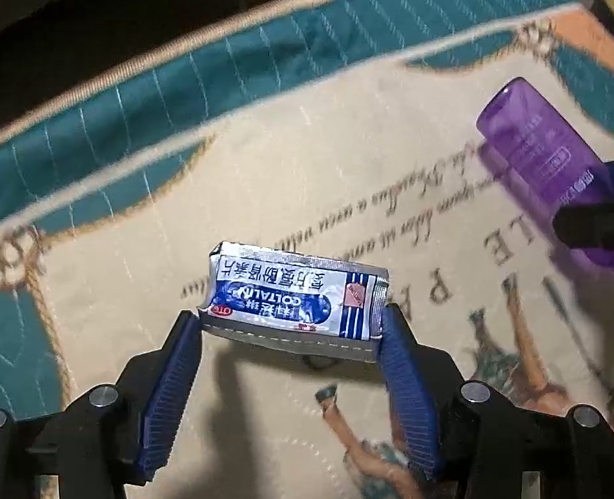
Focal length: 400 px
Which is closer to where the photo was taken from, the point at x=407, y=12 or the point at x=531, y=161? The point at x=531, y=161.
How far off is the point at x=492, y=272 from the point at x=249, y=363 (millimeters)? 102mm.
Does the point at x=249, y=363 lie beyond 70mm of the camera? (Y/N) Y.
